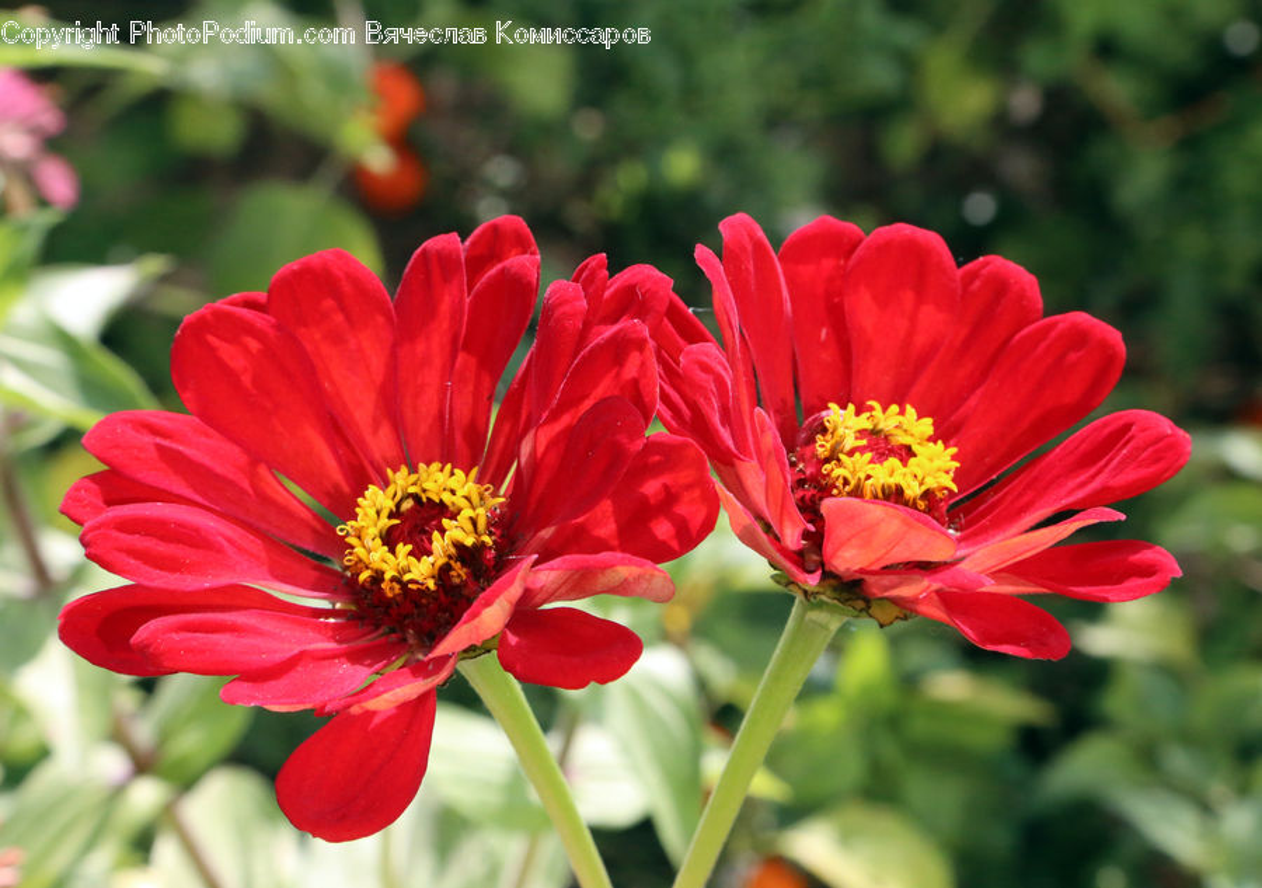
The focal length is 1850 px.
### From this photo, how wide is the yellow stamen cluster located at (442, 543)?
2.3 cm.

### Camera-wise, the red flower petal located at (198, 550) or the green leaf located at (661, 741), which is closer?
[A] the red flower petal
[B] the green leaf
A

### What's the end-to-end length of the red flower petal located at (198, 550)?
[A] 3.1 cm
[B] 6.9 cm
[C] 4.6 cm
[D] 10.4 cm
A

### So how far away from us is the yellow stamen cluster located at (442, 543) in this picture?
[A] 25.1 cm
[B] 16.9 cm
A

